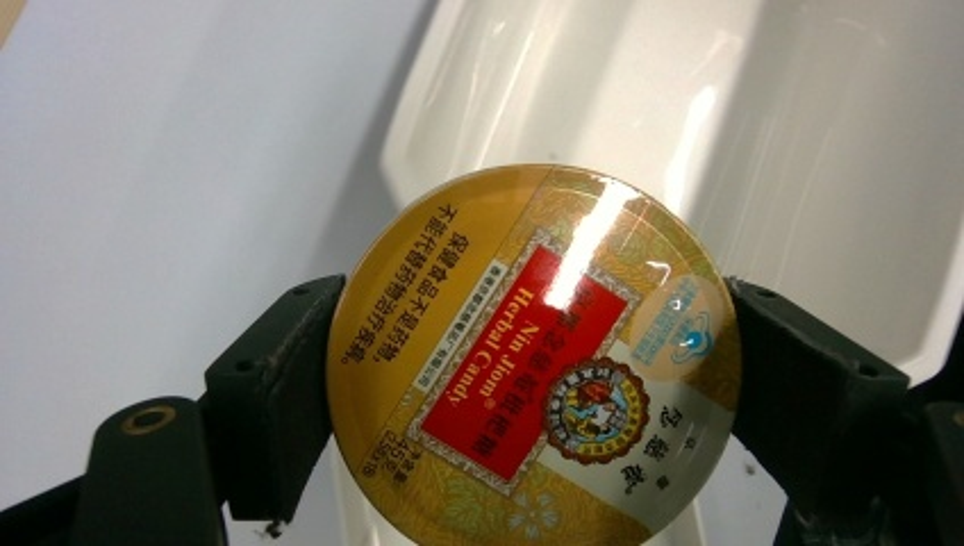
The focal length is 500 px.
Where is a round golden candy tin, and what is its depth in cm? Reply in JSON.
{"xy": [533, 349], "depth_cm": 7.9}
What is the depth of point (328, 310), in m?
0.09
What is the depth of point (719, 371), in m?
0.08
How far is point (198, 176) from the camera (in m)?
0.28
